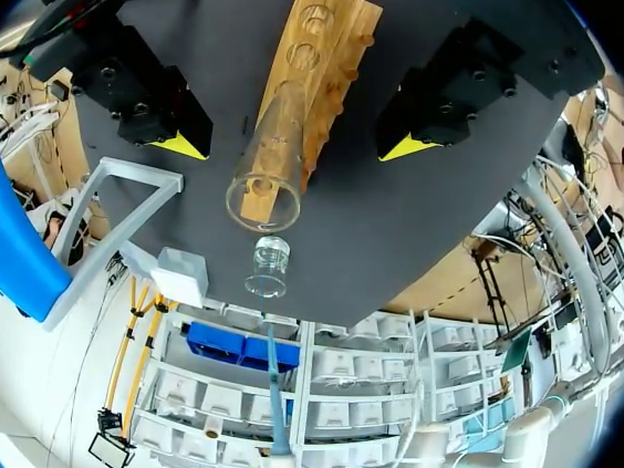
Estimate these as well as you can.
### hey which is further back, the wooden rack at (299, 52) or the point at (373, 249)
point at (373, 249)

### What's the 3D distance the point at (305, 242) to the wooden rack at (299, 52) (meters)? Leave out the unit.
0.29

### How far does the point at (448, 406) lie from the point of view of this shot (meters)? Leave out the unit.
1.62

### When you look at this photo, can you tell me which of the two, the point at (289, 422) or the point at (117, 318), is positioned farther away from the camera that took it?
point at (117, 318)

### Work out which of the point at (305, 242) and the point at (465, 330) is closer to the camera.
point at (305, 242)

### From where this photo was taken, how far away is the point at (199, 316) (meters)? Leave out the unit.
1.83

